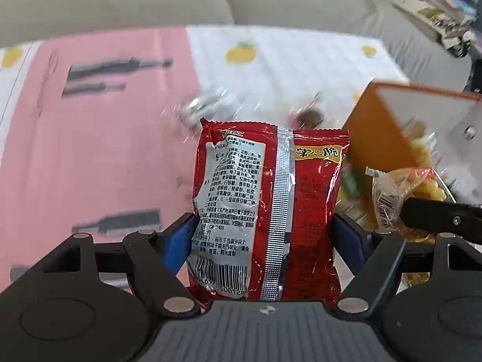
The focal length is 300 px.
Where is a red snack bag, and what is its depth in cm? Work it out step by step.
Position in the image: (266, 183)
Opposite edges: (196, 211), (331, 218)
Span in the image = sqrt((331 - 196)^2 + (218 - 211)^2) = 135 px
Actual span ≈ 6.4 cm
Distance from the camera = focal length * actual span / span in the image = 300 * 6.4 / 135 = 14.2 cm
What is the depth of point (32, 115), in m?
0.316
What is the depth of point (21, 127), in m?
0.300
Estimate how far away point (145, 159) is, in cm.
32.8
